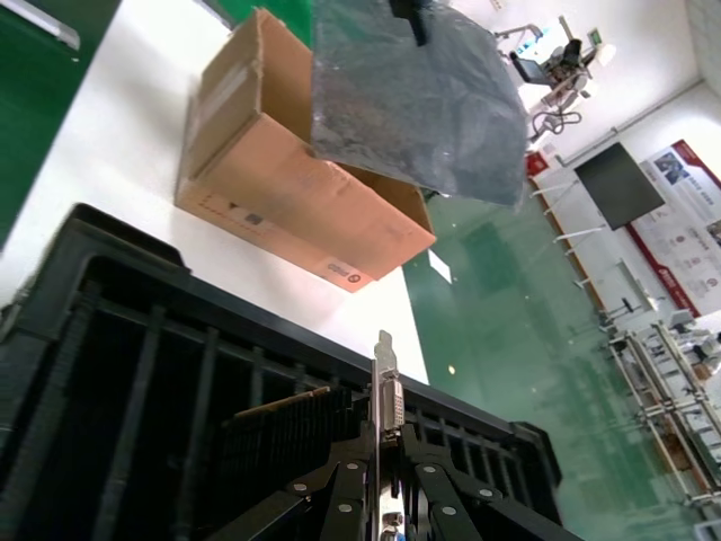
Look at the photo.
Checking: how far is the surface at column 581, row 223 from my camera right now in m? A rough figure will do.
7.2 m
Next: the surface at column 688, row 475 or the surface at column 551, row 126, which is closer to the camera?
the surface at column 551, row 126
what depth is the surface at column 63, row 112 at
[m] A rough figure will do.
1.3 m
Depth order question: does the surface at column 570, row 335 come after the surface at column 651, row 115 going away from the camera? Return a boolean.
false
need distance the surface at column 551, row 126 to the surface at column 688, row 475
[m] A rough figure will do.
4.6 m
